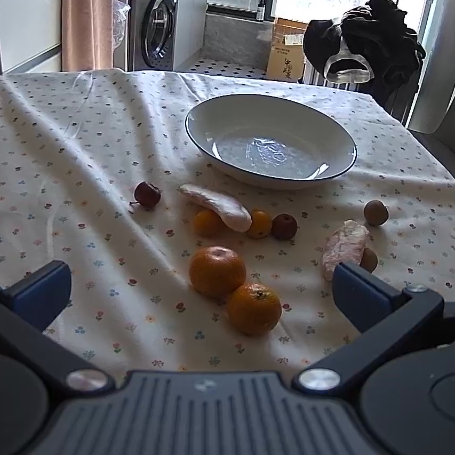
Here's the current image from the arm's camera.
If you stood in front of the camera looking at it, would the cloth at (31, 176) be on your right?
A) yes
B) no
A) yes
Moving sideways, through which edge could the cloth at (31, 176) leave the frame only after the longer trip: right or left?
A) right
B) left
A) right
